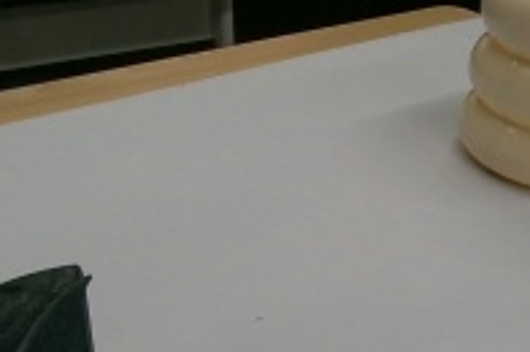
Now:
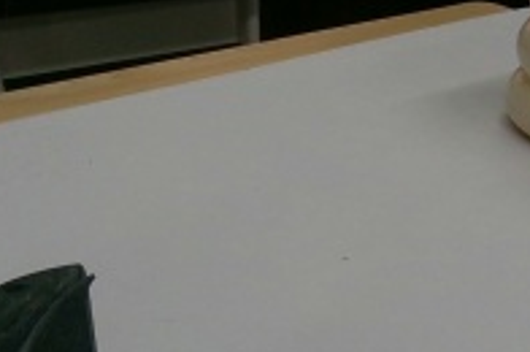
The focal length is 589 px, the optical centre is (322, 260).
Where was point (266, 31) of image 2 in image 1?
[240, 28]
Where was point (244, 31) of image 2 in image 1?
[217, 28]
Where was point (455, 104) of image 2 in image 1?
[408, 125]
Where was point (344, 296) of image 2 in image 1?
out of view
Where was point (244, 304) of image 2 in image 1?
out of view
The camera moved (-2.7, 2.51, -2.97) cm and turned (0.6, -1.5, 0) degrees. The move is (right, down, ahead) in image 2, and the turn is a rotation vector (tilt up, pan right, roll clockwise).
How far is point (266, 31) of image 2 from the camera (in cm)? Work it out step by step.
Match in image 1: (240, 28)
Lens distortion: small
Corrected for the turn = (240, 28) rotated by (-0.6, 1.5, 0) degrees = (256, 36)
Shift in x = 256 − 266 = -10 px
Pixels from centre = 256 − 322 = -66 px
Depth = (focal length × move right − pixels from centre × move ahead) / shift = (589 × (-2.7) − (-66) × (-2.97)) / (-10) = (-1590.3 − 196.02) / (-10) = -1786.32 / (-10) = 178.6 cm
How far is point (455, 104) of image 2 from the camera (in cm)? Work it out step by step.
Match in image 1: (408, 125)
Lens distortion: small
Corrected for the turn = (408, 125) rotated by (-0.6, 1.5, 0) degrees = (424, 131)
Shift in x = 424 − 455 = -31 px
Pixels from centre = 424 − 322 = 102 px
Depth = (focal length × move right − pixels from centre × move ahead) / shift = (589 × (-2.7) − 102 × (-2.97)) / (-31) = (-1590.3 − (-302.94)) / (-31) = -1287.36 / (-31) = 41.5 cm
